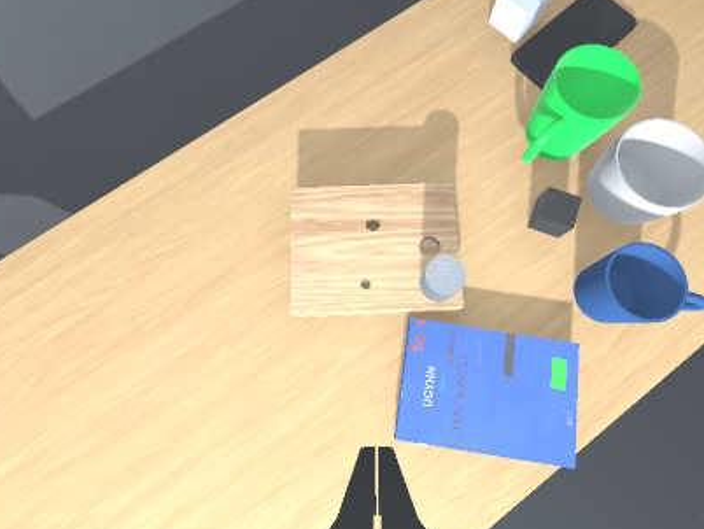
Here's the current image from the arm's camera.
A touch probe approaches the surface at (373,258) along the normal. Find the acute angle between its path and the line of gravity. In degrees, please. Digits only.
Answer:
0
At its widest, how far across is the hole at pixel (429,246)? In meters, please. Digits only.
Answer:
0.022
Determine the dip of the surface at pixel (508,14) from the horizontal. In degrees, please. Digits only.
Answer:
89
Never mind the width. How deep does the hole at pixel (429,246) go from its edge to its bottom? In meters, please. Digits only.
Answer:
0.011
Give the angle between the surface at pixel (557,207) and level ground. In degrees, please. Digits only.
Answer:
0
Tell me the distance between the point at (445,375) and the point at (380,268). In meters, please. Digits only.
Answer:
0.124
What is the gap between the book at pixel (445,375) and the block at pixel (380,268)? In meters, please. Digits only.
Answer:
0.008
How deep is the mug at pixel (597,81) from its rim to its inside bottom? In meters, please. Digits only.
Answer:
0.090
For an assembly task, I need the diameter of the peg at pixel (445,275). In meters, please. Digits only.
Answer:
0.037
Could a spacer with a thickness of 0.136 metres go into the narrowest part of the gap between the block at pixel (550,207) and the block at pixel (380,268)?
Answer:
no
